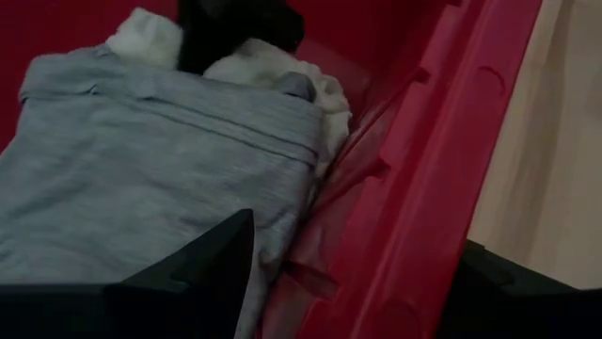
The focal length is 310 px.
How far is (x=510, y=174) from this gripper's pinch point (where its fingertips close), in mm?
229

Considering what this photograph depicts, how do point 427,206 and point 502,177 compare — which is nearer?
point 427,206

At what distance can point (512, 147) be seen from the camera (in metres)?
0.269

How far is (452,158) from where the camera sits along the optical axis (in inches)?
2.83

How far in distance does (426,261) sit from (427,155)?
2.4cm

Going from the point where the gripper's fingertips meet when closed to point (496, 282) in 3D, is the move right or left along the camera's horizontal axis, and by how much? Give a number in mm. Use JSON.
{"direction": "right", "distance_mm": 28}

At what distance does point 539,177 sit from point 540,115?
0.061m

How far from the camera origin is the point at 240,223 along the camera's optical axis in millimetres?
91

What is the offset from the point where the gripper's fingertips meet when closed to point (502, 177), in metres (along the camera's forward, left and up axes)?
(0.152, -0.162, 0.014)

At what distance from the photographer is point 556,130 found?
0.271 metres

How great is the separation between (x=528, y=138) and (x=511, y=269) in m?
0.264

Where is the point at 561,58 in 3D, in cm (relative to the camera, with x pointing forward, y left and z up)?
(29.4, -25.1, 11.0)

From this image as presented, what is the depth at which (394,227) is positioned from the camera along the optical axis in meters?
0.068

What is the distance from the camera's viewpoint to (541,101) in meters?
0.281

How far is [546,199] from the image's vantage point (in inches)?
9.96

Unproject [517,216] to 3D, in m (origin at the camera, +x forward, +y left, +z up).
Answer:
(0.251, -0.178, -0.037)

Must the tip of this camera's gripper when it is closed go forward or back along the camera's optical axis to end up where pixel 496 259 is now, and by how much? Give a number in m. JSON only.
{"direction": "back", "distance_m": 0.040}

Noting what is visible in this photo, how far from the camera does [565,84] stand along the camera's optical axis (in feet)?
0.936

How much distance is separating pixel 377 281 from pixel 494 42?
0.227ft

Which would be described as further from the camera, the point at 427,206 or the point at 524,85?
the point at 524,85

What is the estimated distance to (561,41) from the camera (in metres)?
0.300

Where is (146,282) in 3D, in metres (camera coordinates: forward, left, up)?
(0.058, 0.030, -0.021)

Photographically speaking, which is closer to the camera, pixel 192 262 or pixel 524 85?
pixel 192 262

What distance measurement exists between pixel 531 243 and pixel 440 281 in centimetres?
23.8

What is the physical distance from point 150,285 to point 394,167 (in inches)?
2.31
